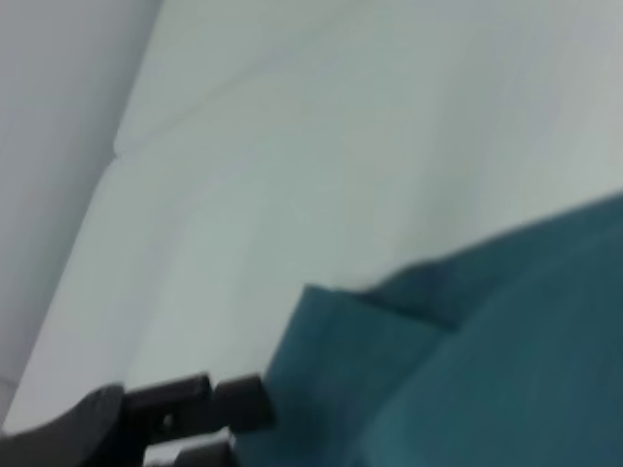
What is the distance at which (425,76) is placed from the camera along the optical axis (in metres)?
0.550

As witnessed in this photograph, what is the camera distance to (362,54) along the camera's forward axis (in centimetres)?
62.4

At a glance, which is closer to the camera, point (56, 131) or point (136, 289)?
point (136, 289)

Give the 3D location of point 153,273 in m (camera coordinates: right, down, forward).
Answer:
(-0.108, 0.027, 0.758)

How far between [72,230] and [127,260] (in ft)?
0.692

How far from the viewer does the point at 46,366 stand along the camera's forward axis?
2.856 feet

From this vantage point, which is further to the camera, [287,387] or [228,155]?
[228,155]

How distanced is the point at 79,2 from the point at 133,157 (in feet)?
0.669

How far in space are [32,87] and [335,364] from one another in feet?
2.066

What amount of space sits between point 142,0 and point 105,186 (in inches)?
8.65

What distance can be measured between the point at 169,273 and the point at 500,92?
1.028ft

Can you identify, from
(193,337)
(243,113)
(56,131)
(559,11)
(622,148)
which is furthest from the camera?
(56,131)

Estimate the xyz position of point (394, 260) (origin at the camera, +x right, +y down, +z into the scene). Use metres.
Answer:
(0.037, 0.012, 0.501)

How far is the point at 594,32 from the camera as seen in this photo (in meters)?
0.449

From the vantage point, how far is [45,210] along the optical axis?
99.8 centimetres

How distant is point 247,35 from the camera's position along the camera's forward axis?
801 millimetres

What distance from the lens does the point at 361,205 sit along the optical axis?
0.551 meters

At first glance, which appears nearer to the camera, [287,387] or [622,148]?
[622,148]

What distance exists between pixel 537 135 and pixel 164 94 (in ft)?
1.698

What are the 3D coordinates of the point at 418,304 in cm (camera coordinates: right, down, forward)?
(4.3, 2.8, 44.8)

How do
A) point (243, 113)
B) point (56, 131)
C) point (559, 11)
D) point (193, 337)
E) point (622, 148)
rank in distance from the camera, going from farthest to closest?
point (56, 131) → point (243, 113) → point (193, 337) → point (559, 11) → point (622, 148)

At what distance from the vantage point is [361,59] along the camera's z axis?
62.3 cm

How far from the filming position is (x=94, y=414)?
449 mm
